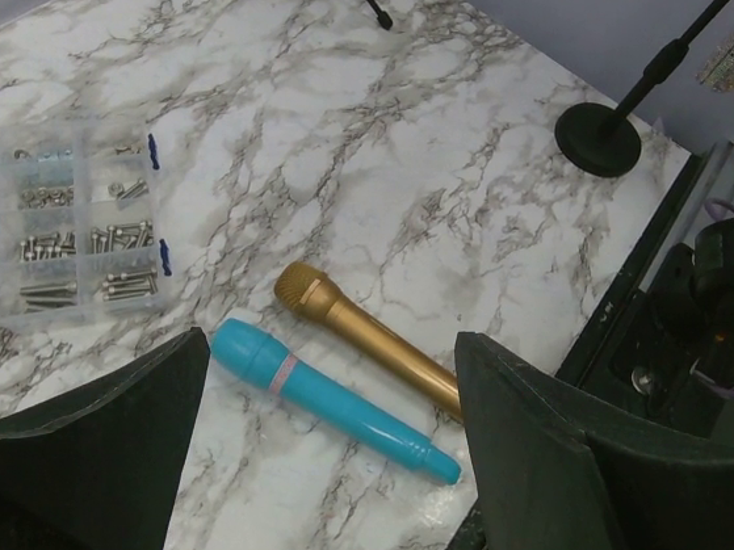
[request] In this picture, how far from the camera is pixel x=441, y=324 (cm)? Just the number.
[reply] 50.6
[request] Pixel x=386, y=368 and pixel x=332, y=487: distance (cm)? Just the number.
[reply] 10.9
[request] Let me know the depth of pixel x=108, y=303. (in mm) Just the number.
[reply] 436
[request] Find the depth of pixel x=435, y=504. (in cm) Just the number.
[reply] 43.1
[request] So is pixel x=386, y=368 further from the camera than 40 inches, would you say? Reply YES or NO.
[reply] NO
